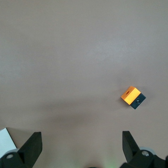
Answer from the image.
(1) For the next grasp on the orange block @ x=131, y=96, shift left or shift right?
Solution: Right for the orange block @ x=131, y=96.
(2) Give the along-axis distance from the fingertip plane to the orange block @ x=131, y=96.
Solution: Close to 0.406 m.
